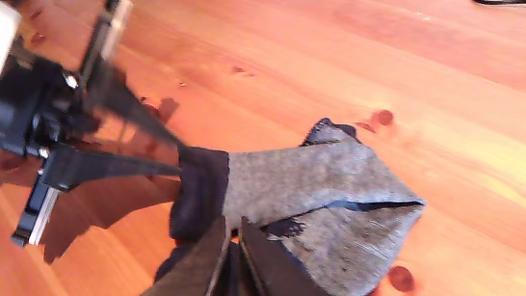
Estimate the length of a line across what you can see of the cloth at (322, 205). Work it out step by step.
True size ≈ 15.1 cm
Opposite edges: (180, 151), (404, 237)
Size in the image = √((404 − 180)² + (237 − 151)²) = 240 px
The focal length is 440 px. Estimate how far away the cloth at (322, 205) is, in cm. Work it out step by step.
Depth = focal length × true size ÷ size in the image = 440 × 15.1 ÷ 240 = 27.7 cm
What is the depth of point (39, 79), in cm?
26.4
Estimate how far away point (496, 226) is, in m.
0.26
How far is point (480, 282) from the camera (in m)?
0.24
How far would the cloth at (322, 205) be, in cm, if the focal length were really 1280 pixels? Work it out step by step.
Depth = focal length × true size ÷ size in the image = 1280 × 15.1 ÷ 240 = 80.5 cm
